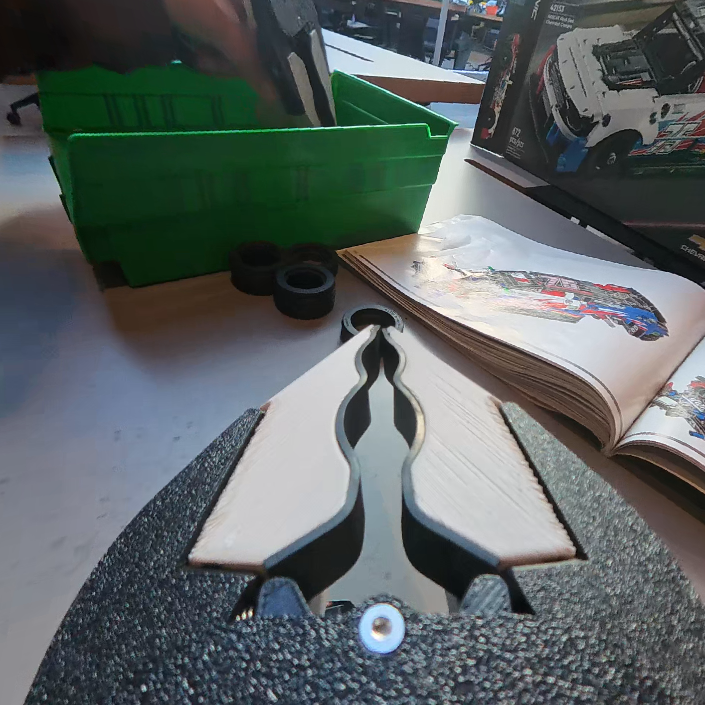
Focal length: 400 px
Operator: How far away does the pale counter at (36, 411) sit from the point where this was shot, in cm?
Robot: I'd say 22cm.
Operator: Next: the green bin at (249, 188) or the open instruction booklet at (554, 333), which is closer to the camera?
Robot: It's the open instruction booklet.
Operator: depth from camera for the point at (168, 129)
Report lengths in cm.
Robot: Somewhere near 42cm.
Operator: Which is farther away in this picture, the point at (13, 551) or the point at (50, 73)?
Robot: It would be the point at (50, 73).
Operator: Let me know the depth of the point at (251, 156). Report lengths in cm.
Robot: Roughly 28cm from the viewpoint.
